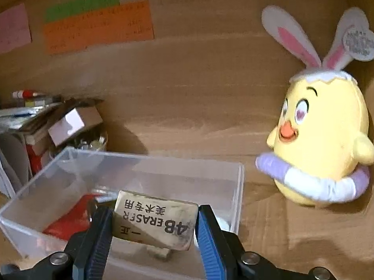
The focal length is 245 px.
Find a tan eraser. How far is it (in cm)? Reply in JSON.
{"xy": [154, 220], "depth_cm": 11.2}
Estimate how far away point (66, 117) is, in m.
0.382
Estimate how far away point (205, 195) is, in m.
0.316
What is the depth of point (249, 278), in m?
0.068
